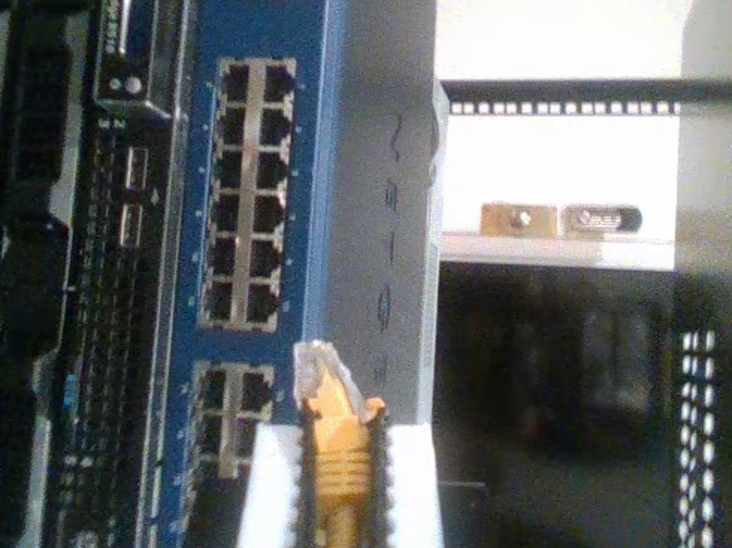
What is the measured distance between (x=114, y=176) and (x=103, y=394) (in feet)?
0.224

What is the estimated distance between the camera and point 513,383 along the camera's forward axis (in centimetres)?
91.1

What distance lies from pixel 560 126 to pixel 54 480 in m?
0.787

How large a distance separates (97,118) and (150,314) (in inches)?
2.55

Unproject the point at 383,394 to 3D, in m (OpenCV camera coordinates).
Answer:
(0.008, 0.055, 0.412)

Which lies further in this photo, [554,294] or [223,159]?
[554,294]

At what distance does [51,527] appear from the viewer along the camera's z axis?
28.0cm

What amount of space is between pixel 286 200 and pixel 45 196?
7.6 centimetres

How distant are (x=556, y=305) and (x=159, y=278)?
2.203ft

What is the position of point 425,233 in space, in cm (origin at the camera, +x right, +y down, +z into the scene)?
(3.4, -2.3, 51.9)

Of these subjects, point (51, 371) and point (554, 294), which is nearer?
point (51, 371)

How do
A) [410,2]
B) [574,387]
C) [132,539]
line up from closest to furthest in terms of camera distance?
[132,539], [410,2], [574,387]

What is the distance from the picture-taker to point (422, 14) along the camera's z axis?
18.14 inches

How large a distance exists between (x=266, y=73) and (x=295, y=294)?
7.1 cm

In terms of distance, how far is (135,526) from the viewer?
0.909ft

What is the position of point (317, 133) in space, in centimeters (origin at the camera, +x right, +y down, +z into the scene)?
(-1.5, -4.4, 28.6)

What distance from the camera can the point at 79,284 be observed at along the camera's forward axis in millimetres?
285

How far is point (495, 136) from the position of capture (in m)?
0.991

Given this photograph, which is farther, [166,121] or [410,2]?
[410,2]

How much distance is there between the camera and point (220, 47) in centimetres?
28.8

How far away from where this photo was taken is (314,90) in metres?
0.285

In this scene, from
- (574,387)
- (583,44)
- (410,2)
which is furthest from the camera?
(583,44)

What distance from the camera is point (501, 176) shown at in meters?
1.001
